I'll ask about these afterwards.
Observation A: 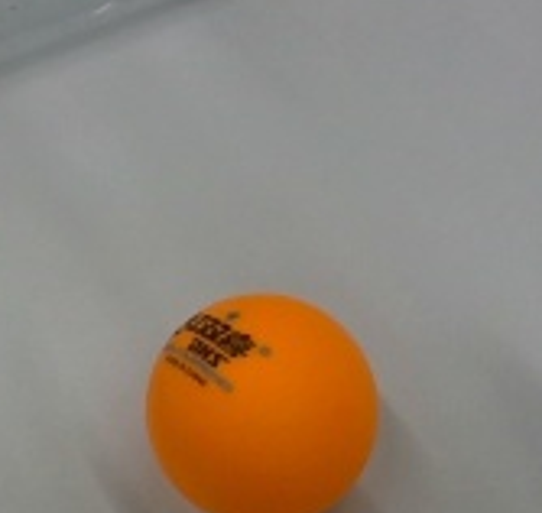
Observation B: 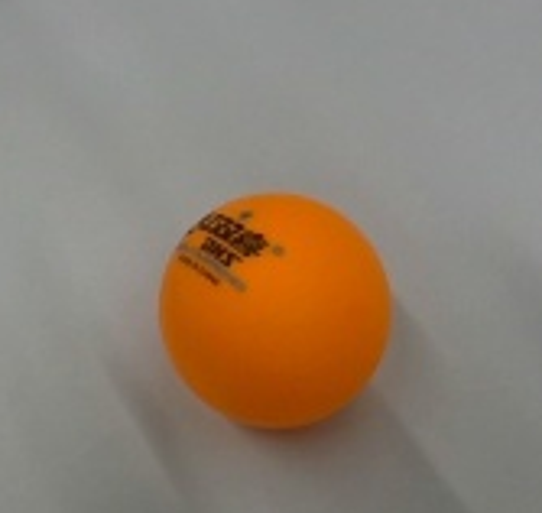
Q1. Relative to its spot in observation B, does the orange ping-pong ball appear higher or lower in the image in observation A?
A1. lower

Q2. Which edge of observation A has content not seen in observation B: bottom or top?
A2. top

